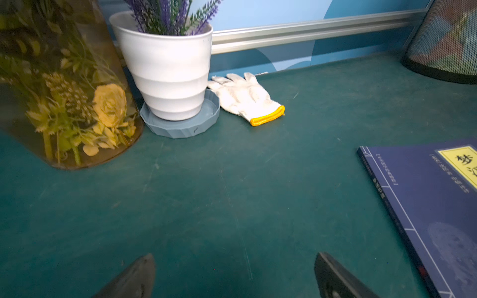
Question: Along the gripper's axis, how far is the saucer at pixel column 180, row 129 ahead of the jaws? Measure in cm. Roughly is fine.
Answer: About 16 cm, forward only.

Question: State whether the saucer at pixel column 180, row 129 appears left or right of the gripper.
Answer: Confirmed: left.

